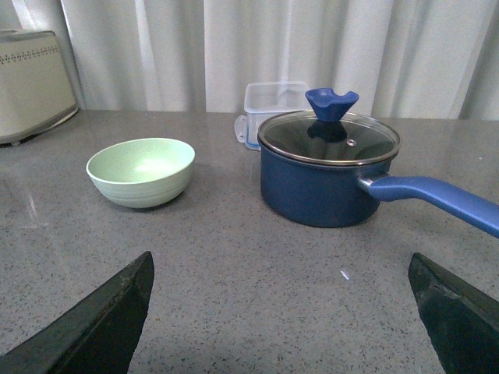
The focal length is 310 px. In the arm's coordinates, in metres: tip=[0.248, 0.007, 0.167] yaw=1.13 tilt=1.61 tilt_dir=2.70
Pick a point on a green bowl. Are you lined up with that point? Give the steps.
Green bowl: pixel (141, 173)
Spot straight below the gripper: below the picture
Gap right in the picture: about -0.170 m
Gap up in the picture: about 0.330 m
Picture right, in the arm's axes = (cos(yaw), sin(yaw)) = (cos(1.13), sin(1.13)) = (0.427, 0.904)
Picture up, in the arm's axes = (-sin(yaw), cos(yaw)) = (-0.904, 0.427)
Move = gap right * picture right + gap up * picture up = -0.170 * (0.427, 0.904) + 0.330 * (-0.904, 0.427) = (-0.371, -0.013) m
Target = tip + move = (0.248, 0.007) + (-0.371, -0.013) = (-0.123, -0.006) m
Length of the move = sqrt((-0.371)^2 + (-0.013)^2) = 0.371 m
Lined up (within 0.02 m)? 0.371 >= 0.02, so no
